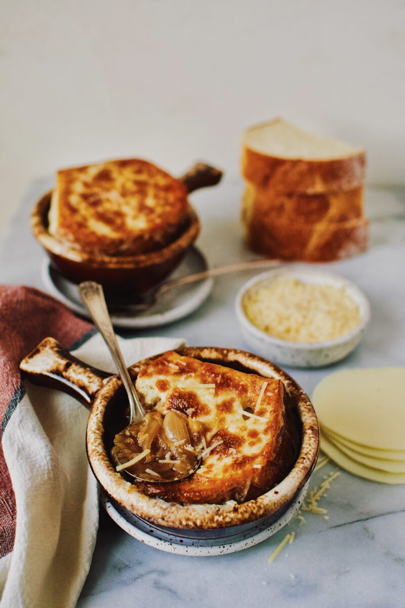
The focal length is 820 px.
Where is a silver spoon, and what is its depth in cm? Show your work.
Pixel: (112, 343)
Edges: (86, 280), (166, 481)
Span in pixels = sqrt((166 - 86)**2 + (481 - 280)**2) = 216 px
Actual span ~ 14.0 cm
Depth = focal length * actual span / span in pixels = 820 * 14.0 / 216 = 53.1 cm
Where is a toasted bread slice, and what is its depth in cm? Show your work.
Pixel: (223, 424)
Edges: (164, 353), (268, 489)
Span in pixels = sqrt((268 - 164)**2 + (489 - 353)**2) = 171 px
Actual span ~ 9.5 cm
Depth = focal length * actual span / span in pixels = 820 * 9.5 / 171 = 45.6 cm
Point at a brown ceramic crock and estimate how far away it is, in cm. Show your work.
Pixel: (115, 420)
Edges: (20, 367), (304, 481)
Span in pixels = sqrt((304 - 20)**2 + (481 - 367)**2) = 306 px
Actual span ~ 17.4 cm
Depth = focal length * actual span / span in pixels = 820 * 17.4 / 306 = 46.6 cm
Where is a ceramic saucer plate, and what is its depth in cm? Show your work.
Pixel: (200, 536)
Edges: (124, 531), (288, 522)
Span in pixels = sqrt((288 - 124)**2 + (531 - 522)**2) = 164 px
Actual span ~ 9.0 cm
Depth = focal length * actual span / span in pixels = 820 * 9.0 / 164 = 45.0 cm
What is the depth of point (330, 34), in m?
0.781
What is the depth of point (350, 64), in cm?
79.8
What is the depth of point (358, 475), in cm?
51.0
